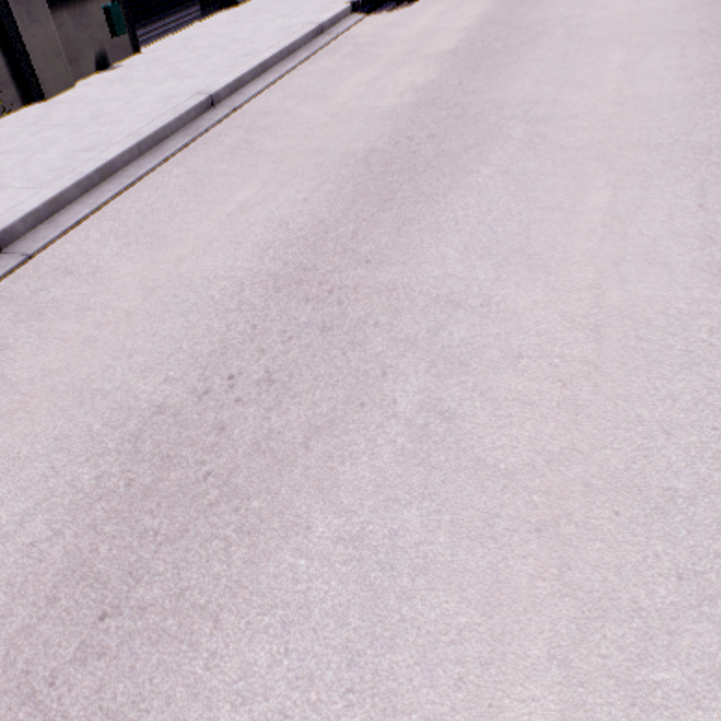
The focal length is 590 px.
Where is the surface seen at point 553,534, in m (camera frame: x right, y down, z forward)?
(0.95, 0.89, 3.02)

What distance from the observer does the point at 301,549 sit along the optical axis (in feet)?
9.92

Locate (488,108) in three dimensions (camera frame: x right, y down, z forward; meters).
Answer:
(1.64, -3.29, 8.64)

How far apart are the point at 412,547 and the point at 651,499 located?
125cm

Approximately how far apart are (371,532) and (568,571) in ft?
3.15

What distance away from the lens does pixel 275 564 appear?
2957mm

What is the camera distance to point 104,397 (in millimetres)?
4210

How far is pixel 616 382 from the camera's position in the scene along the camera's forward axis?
3926 millimetres

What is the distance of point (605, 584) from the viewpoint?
2781mm

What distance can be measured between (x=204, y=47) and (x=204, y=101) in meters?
4.54

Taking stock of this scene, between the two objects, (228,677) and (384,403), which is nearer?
(228,677)

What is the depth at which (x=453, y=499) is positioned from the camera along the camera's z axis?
324 cm

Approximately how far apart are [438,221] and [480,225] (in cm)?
41

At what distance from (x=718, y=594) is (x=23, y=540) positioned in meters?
3.58

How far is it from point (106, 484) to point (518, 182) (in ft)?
16.7

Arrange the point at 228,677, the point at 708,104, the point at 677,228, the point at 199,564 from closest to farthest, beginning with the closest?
the point at 228,677 → the point at 199,564 → the point at 677,228 → the point at 708,104

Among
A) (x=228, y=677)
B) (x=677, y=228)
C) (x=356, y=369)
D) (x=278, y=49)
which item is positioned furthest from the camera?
(x=278, y=49)

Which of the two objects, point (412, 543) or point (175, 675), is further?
point (412, 543)

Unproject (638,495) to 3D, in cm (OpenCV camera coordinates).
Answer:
(142, 72, 319)

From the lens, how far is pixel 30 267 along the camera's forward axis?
6.13 metres

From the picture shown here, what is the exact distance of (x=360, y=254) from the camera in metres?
5.63

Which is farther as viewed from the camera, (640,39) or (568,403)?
(640,39)

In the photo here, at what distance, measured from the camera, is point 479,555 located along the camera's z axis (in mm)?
2943
